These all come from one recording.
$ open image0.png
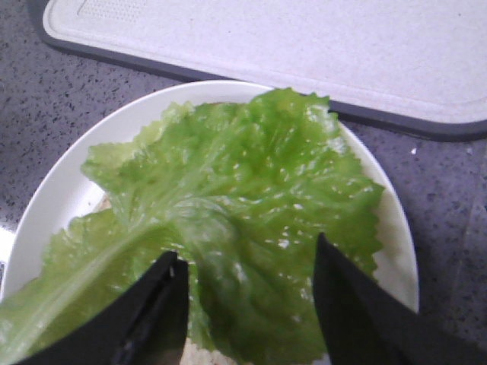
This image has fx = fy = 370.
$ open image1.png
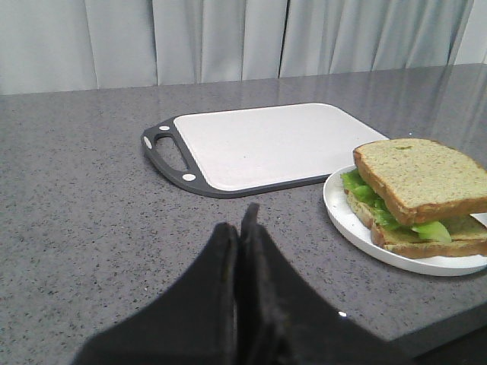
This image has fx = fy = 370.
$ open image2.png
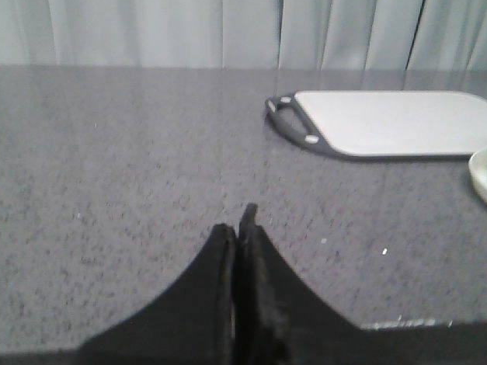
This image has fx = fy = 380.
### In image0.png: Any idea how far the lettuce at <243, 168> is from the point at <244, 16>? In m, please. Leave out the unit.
0.119

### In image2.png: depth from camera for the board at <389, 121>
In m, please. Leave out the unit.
0.503

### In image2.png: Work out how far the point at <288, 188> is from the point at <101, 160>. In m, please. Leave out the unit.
0.191

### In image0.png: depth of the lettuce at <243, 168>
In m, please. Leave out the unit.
0.153

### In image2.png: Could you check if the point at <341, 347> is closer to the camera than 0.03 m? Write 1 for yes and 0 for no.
0

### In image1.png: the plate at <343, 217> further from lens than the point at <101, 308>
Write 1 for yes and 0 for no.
1

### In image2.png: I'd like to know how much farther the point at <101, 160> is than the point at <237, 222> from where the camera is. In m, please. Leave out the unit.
0.081

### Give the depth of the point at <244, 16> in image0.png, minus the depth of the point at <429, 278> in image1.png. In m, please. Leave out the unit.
-0.105

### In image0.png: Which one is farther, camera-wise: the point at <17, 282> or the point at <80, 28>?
point at <80, 28>

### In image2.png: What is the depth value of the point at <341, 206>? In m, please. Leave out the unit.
0.334

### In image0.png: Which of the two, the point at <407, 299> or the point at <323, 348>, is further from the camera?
point at <407, 299>

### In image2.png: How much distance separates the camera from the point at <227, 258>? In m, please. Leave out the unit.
0.105

